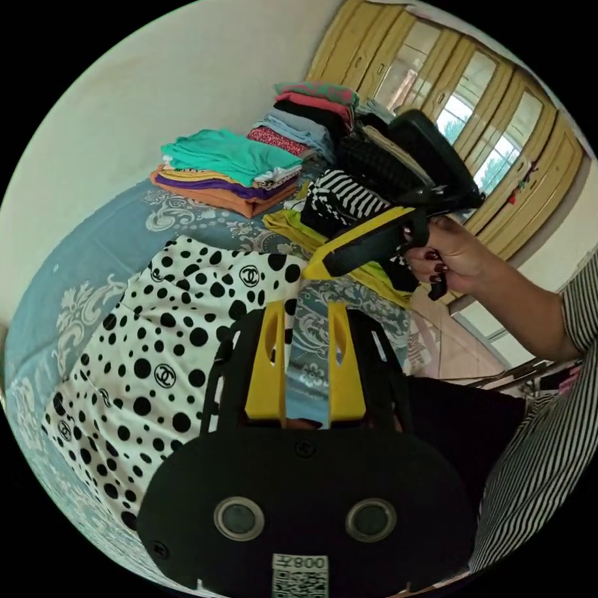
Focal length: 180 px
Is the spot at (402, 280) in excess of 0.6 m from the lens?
No.
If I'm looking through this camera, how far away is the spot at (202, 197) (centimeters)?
It's about 53.0 cm away.
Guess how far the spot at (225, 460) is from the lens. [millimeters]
It's roughly 40 mm from the lens.
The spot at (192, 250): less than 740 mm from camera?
Yes.
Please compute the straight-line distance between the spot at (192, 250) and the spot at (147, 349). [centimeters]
Best guess: 25.7 cm.
